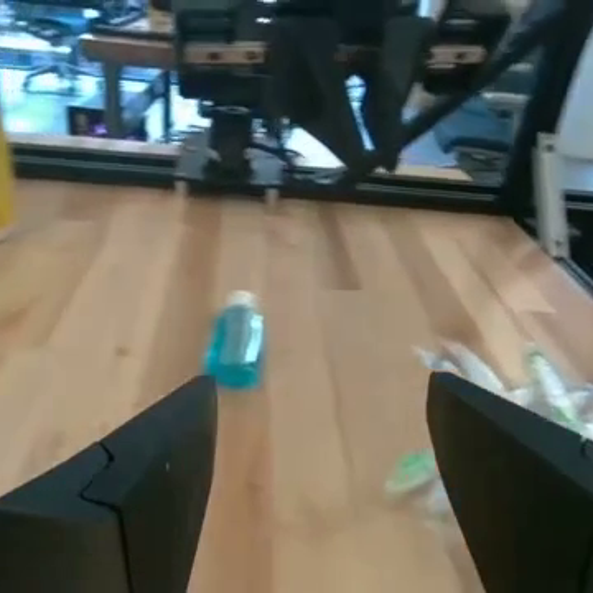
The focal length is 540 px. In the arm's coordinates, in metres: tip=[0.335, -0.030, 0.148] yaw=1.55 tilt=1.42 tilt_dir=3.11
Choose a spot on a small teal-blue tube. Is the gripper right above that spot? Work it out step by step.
Small teal-blue tube: at (238, 343)
Going straight down, the gripper lands: below the picture
Error right in the picture: about -0.029 m
Error up in the picture: about 0.217 m
Picture right, in the arm's axes = (cos(yaw), sin(yaw)) = (cos(1.55), sin(1.55)) = (0.021, 1.000)
Picture up, in the arm's axes = (-sin(yaw), cos(yaw)) = (-1.000, 0.021)
Move = error right * picture right + error up * picture up = -0.029 * (0.021, 1.000) + 0.217 * (-1.000, 0.021) = (-0.218, -0.024) m
Goal = tip + move = (0.335, -0.030) + (-0.218, -0.024) = (0.117, -0.054) m
Distance to move = sqrt((-0.218)^2 + (-0.024)^2) = 0.219 m
Lined up (within 0.02 m)? 0.219 >= 0.02, so no
